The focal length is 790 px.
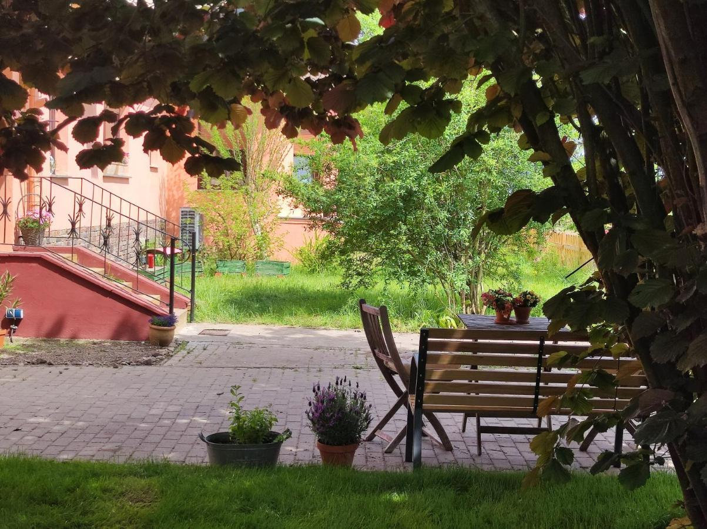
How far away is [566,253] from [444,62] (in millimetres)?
23500

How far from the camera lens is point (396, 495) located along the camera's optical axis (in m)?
4.45

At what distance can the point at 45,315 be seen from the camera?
34.5 ft

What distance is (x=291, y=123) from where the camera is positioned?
4355mm

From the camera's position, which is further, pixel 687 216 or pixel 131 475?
pixel 131 475

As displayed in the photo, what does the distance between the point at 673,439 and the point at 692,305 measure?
0.36 meters

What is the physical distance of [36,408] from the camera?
6.80m

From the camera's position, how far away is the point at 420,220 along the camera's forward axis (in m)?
11.8

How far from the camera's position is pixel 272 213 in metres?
20.3

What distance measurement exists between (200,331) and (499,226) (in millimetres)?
9555

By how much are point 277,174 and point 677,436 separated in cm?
1273

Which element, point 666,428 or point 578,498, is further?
point 578,498

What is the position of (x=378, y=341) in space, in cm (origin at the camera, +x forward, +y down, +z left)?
(588, 58, -18)

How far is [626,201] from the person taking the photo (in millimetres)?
2592

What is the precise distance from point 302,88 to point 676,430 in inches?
74.0

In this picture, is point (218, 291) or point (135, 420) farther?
point (218, 291)

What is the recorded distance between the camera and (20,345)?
9898 millimetres

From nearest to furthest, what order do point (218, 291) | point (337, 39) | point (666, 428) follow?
1. point (666, 428)
2. point (337, 39)
3. point (218, 291)

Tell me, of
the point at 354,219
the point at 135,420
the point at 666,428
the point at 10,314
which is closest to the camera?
the point at 666,428

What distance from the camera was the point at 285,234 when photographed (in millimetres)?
20906

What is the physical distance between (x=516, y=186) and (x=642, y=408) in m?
9.71

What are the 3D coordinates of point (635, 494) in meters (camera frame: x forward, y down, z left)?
(4.57, 1.34, -1.64)

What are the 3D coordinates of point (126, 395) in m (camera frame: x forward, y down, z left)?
(7.41, 1.24, 2.14)
